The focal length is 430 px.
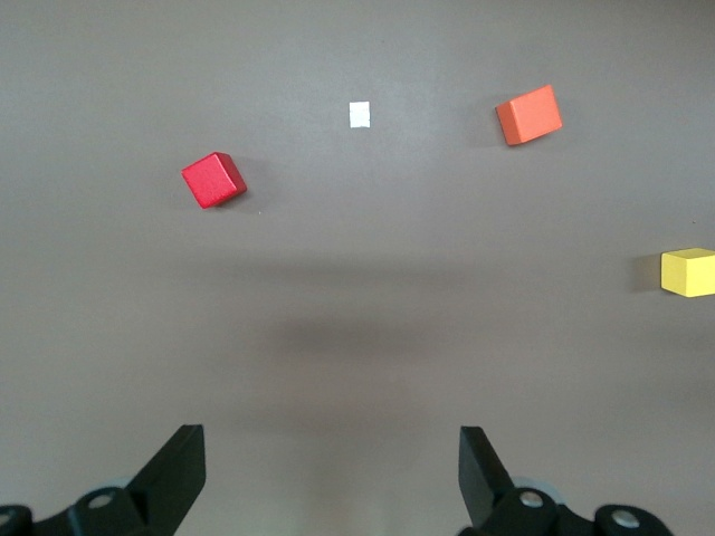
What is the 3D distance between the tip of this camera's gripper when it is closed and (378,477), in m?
0.527

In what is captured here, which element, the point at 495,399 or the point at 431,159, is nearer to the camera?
the point at 431,159

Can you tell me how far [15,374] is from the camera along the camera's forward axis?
58.4cm

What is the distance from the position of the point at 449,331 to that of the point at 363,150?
0.858 ft

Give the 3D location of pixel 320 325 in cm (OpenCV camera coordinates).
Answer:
(-5.4, 7.0, 57.7)

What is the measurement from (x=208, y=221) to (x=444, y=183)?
29.8 centimetres

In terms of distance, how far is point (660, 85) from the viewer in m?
0.515

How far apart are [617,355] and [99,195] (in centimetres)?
71.4

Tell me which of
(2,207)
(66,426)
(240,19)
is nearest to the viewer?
(240,19)

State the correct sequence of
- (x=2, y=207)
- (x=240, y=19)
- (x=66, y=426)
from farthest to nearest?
1. (x=66, y=426)
2. (x=2, y=207)
3. (x=240, y=19)

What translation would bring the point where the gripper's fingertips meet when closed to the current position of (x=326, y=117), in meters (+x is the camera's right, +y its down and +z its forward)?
(-0.031, -0.248, 0.352)

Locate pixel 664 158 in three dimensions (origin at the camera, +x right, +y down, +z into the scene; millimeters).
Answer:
(379, -144, 536)

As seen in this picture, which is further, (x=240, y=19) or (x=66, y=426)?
(x=66, y=426)

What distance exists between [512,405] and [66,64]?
2.330 feet

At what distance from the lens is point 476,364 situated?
594 millimetres

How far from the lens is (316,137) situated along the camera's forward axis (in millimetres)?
521

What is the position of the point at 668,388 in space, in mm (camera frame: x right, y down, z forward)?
(438, 164, 610)

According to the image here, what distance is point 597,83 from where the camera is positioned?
1.683 feet

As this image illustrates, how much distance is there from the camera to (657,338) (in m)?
0.592

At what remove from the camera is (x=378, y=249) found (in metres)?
0.555

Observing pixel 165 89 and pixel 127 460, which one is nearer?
pixel 165 89

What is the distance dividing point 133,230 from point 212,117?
0.572 feet

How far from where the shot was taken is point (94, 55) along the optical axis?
0.494 m

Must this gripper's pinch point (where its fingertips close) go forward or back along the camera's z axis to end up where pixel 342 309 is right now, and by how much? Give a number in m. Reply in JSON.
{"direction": "forward", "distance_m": 0.408}

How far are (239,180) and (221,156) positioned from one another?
35 millimetres

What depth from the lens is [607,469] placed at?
0.639 m

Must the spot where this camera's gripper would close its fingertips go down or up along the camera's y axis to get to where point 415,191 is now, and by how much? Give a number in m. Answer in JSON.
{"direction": "up", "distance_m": 0.163}
